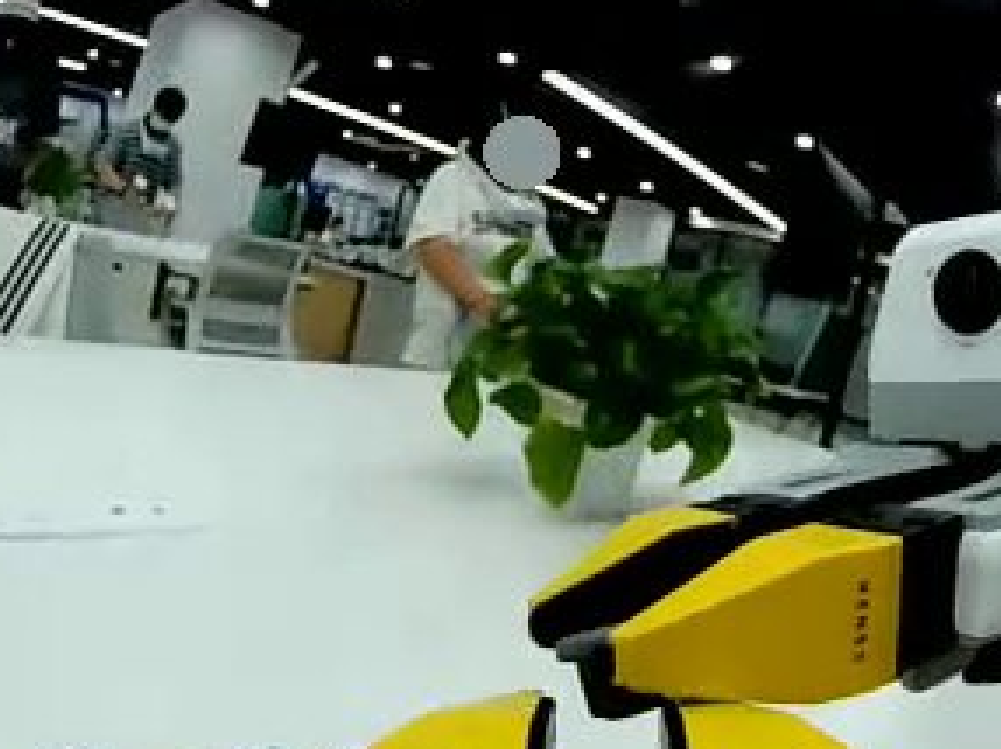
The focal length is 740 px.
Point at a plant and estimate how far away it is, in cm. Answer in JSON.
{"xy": [642, 344], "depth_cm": 75.2}
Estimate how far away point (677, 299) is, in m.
0.77
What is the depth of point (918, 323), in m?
0.19
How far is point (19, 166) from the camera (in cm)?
174.3
